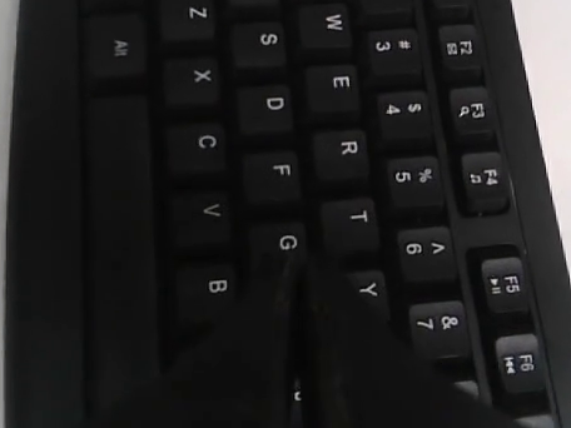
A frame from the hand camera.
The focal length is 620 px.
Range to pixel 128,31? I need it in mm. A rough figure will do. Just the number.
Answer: 166
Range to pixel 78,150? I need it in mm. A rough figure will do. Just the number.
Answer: 163
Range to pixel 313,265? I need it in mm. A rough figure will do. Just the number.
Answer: 109
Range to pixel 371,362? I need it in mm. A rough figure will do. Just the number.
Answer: 78
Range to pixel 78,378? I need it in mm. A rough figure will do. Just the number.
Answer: 153
